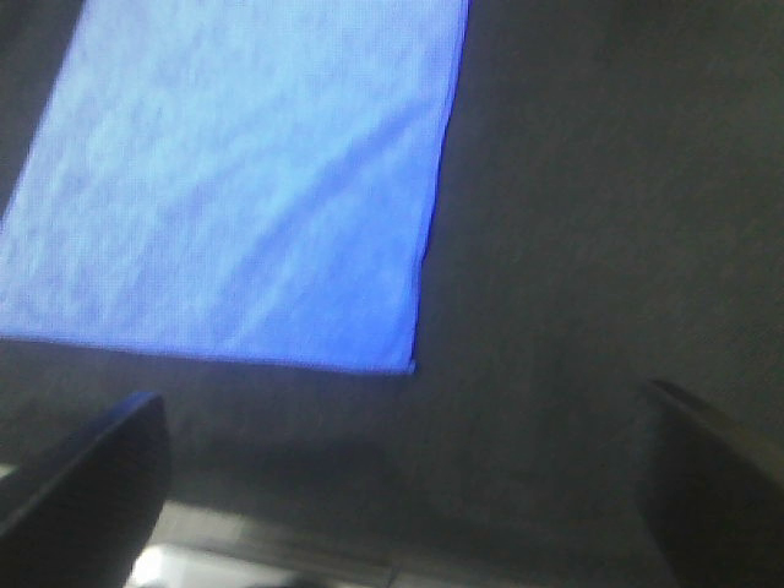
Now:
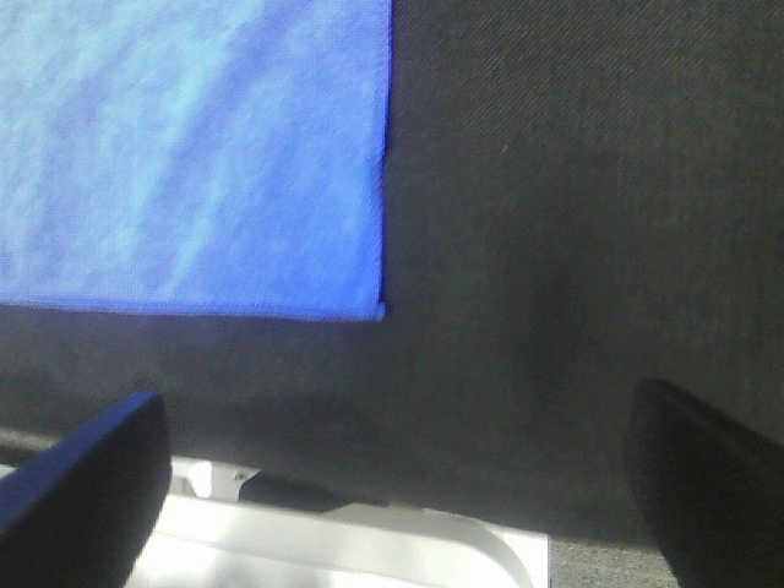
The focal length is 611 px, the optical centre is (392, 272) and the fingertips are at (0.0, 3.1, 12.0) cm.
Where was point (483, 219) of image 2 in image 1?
[496, 308]
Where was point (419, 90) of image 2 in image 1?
[455, 214]
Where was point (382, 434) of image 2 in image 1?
[401, 477]
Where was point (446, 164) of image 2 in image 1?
[471, 266]
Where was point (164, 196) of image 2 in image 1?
[244, 271]
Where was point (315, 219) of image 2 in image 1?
[364, 296]
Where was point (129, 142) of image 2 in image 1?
[223, 232]
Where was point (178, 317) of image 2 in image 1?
[237, 364]
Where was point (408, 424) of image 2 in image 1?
[425, 468]
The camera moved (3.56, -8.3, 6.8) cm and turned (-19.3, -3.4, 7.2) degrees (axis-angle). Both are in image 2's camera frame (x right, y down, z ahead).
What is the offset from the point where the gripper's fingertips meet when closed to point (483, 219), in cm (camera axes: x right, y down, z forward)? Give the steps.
Same point in image 1: (496, 308)
Lens distortion: small
Without the rotation = (496, 308) rotated by (19.3, 3.4, -7.2) degrees = (530, 80)
Disparity in y = 80 - 219 = -139 px
Pixels from centre = 80 - 272 = -192 px
Depth = (focal length * move down - pixels from centre * move ahead) / disparity = (611 * (-8.3) - (-192) * 6.8) / (-139) = (-5071.3 - (-1305.6)) / (-139) = -3765.7 / (-139) = 27.1 cm
Right of the camera = (x - centre x) * depth / focal length = (483 - 392) * 27.1 / 611 = 4.0 cm
Down from the camera = (y - centre y) * depth / focal length = (219 - 272) * 27.1 / 611 = -2.4 cm
Offset = (right, down, depth) - fingertips = (4.0, -2.4, 27.1) - (0.0, 3.1, 12.0) = (4.0, -5.5, 15.1) cm
Would the fingertips close on that exact spot? no
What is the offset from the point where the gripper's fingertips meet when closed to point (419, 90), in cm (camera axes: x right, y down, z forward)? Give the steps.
Same point in image 1: (455, 214)
Lens distortion: small
Without the rotation = (455, 214) rotated by (19.3, 3.4, -7.2) degrees = (478, -21)
Disparity in y = -21 - 90 = -111 px
Pixels from centre = -21 - 272 = -293 px
Depth = (focal length * move down - pixels from centre * move ahead) / disparity = (611 * (-8.3) - (-293) * 6.8) / (-111) = (-5071.3 - (-1992.4)) / (-111) = -3078.9 / (-111) = 27.7 cm
Right of the camera = (x - centre x) * depth / focal length = (419 - 392) * 27.7 / 611 = 1.2 cm
Down from the camera = (y - centre y) * depth / focal length = (90 - 272) * 27.7 / 611 = -8.3 cm
Offset = (right, down, depth) - fingertips = (1.2, -8.3, 27.7) - (0.0, 3.1, 12.0) = (1.2, -11.4, 15.7) cm
Would the fingertips close on that exact spot? no
